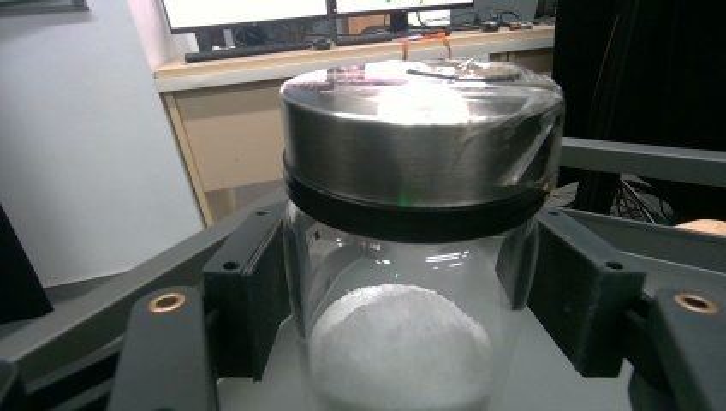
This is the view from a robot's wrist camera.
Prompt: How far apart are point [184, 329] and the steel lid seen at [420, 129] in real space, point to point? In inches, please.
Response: 1.9 in

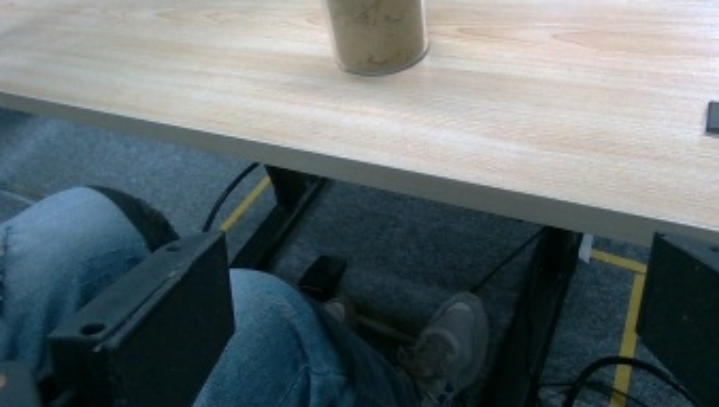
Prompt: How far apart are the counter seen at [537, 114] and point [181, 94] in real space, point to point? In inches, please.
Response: 7.7 in

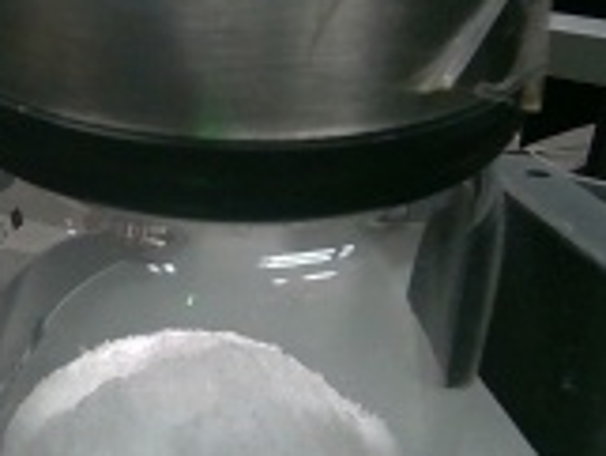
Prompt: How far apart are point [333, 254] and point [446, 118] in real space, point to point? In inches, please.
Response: 0.6 in

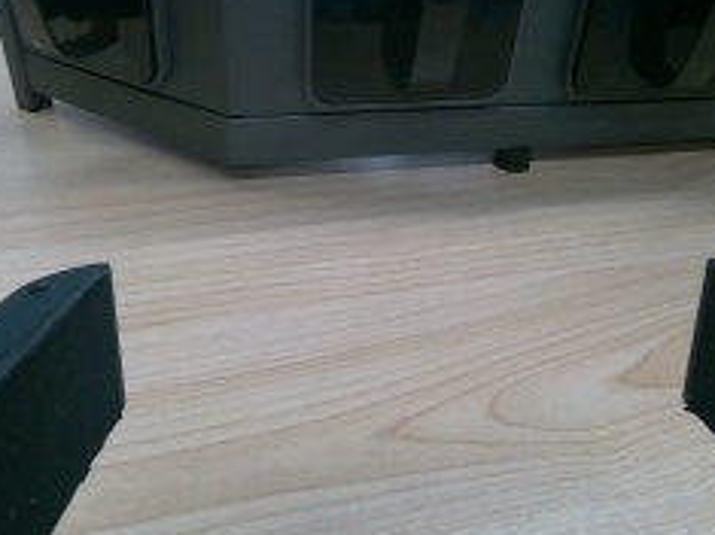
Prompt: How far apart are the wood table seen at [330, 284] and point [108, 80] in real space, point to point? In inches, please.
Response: 5.0 in

